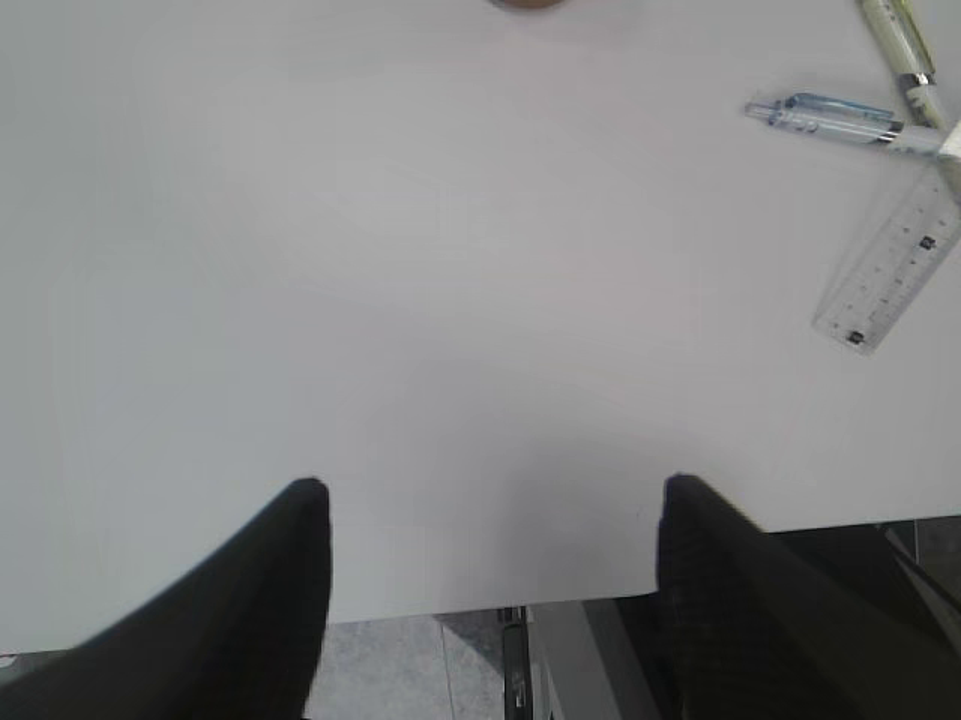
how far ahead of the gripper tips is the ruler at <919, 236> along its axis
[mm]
223
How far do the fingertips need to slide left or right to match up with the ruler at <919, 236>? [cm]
19.0 to the right
